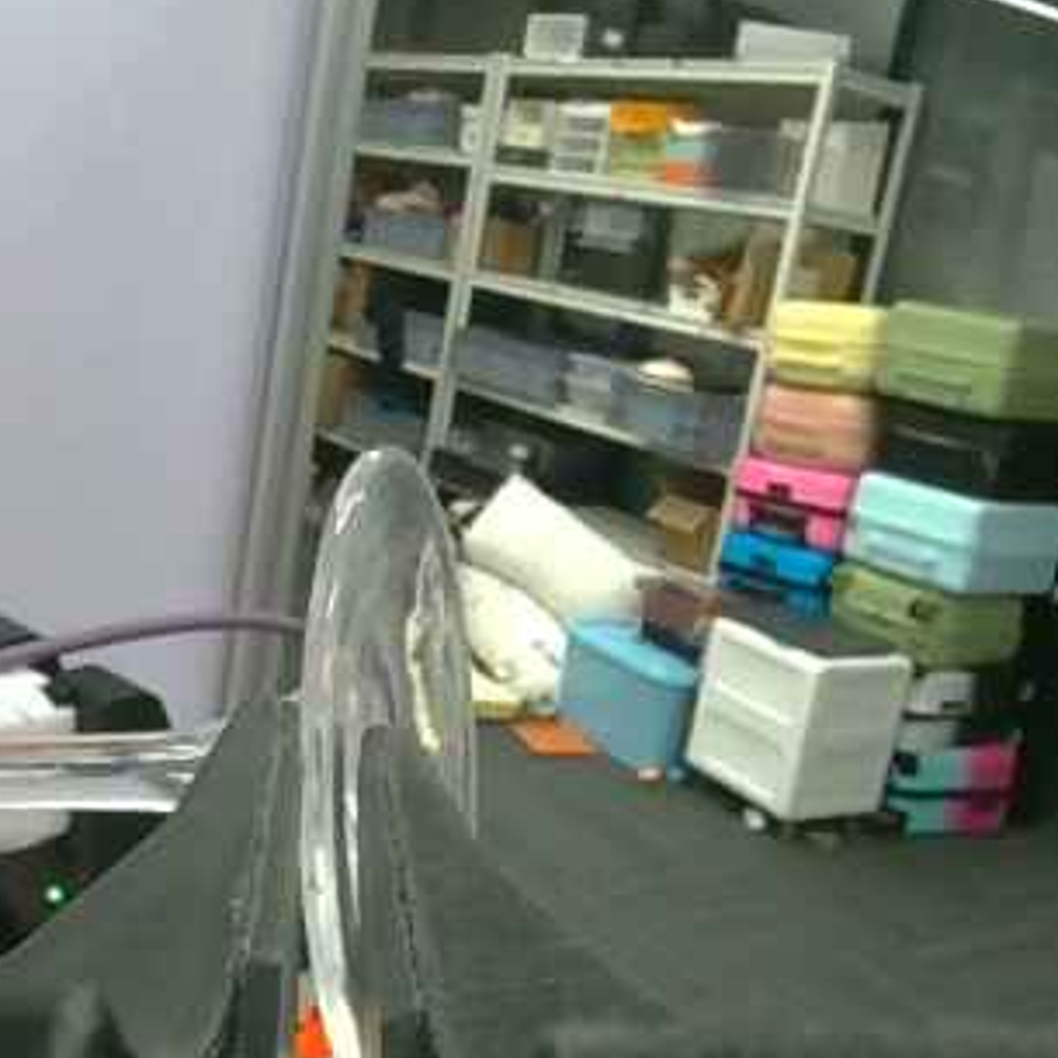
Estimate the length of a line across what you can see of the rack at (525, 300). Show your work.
Actual span ≈ 113.7 cm
Edge pixels: (596, 447), (642, 64)
Apparent span = √((642 - 596)² + (447 - 64)²) = 386 px
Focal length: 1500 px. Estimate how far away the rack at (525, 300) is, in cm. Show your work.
Distance = focal length × actual span / apparent span = 1500 × 113.7 / 386 = 441.8 cm
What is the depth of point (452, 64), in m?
5.006
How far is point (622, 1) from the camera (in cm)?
478.0
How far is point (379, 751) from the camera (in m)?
0.127
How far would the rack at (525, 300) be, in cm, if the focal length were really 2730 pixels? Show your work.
Distance = focal length × actual span / apparent span = 2730 × 113.7 / 386 = 804.1 cm
